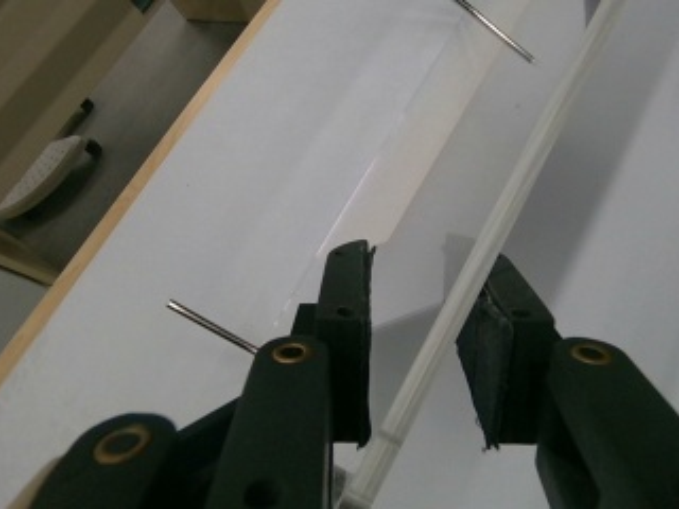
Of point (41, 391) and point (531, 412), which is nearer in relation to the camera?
point (531, 412)

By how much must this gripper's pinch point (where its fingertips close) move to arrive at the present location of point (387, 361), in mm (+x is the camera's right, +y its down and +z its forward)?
(12, 54, 153)

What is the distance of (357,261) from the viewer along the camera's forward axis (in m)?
0.10

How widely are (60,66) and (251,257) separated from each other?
48.54 inches

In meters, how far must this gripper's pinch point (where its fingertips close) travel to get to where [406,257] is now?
0.18

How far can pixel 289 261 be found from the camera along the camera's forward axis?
1.096ft

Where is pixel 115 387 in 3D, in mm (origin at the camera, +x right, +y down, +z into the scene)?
(-168, 100, 355)

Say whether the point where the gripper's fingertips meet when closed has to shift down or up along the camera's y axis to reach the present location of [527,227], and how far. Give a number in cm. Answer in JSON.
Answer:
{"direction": "up", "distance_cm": 2.3}

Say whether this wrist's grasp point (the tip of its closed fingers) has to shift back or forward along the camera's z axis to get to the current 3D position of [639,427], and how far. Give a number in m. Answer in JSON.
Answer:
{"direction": "back", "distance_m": 0.058}

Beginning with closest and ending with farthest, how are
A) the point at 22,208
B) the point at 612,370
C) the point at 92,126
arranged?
the point at 612,370, the point at 22,208, the point at 92,126

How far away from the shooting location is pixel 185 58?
184.0cm

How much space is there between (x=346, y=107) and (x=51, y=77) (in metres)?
1.21

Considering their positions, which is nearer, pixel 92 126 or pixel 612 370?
pixel 612 370

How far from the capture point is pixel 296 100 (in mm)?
415

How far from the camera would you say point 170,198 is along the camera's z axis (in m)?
0.43

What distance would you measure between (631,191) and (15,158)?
144.0 cm

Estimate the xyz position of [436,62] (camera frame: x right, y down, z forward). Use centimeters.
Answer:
(7.6, -15.2, 35.9)

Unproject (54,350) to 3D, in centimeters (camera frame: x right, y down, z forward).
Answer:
(-24.4, 8.3, 40.6)

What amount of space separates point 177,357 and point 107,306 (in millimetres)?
104

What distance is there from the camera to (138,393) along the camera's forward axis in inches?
13.47

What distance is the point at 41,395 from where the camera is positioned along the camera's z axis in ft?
1.27

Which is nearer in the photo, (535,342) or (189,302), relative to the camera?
(535,342)

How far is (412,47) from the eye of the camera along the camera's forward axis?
378mm

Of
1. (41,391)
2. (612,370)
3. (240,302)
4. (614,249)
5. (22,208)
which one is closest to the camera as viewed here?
(612,370)

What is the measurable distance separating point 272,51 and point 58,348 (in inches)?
13.35

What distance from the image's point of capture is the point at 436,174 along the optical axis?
0.31 m

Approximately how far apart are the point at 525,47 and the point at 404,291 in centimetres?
20.2
